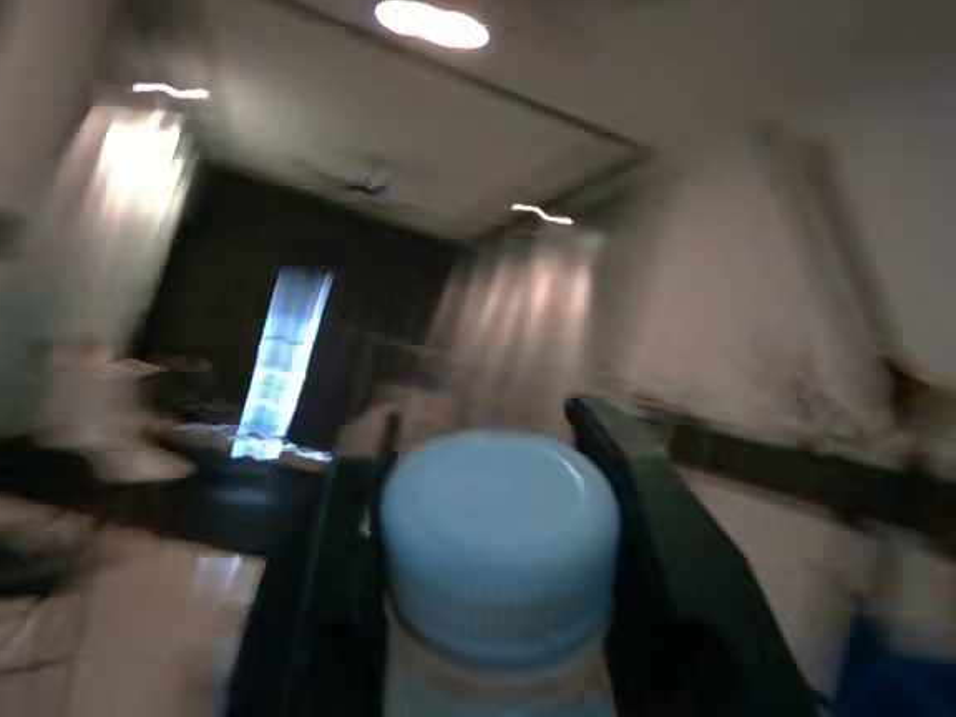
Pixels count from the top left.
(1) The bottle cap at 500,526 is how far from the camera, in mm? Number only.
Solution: 73
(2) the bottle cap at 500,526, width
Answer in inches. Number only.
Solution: 1.0
